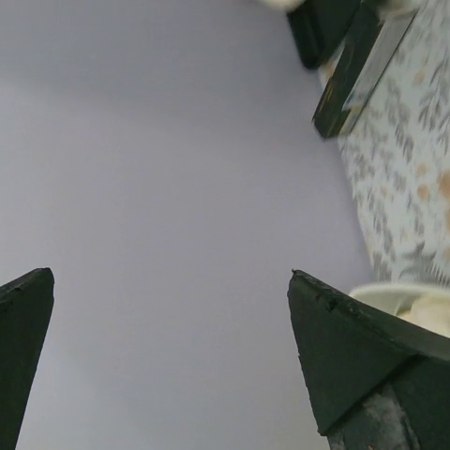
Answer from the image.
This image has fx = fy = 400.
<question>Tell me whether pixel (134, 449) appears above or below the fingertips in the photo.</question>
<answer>below</answer>
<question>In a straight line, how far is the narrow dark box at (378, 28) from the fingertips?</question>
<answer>16.5 inches</answer>
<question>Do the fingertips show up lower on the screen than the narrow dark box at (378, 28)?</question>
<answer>yes</answer>
